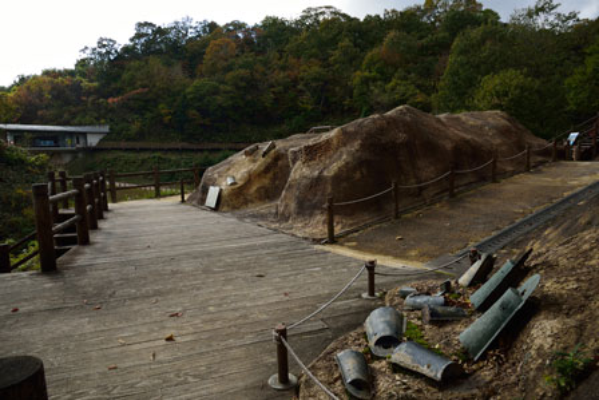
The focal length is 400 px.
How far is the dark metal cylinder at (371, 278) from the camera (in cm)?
428.9
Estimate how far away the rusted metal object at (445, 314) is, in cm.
320.1
